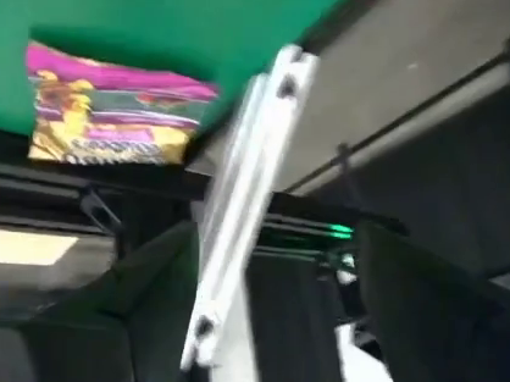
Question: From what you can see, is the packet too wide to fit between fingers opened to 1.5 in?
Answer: Yes.

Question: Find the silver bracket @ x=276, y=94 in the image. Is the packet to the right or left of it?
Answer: left

